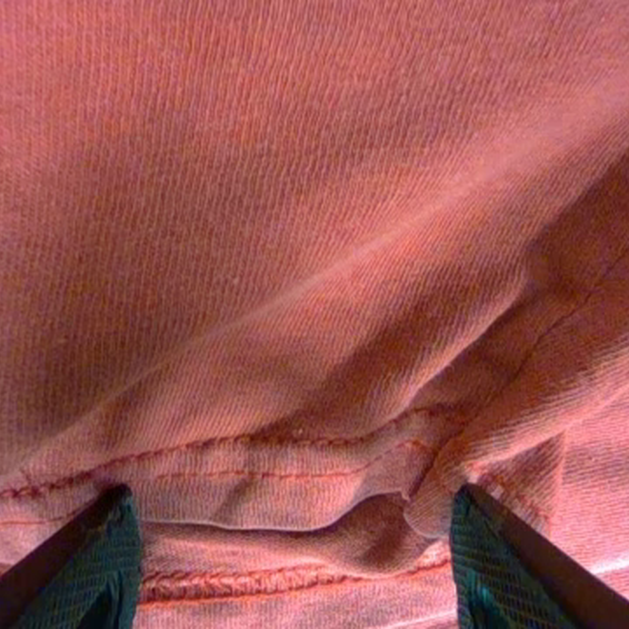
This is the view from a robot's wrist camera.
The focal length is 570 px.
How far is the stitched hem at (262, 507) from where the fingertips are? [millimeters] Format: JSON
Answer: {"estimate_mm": 6}
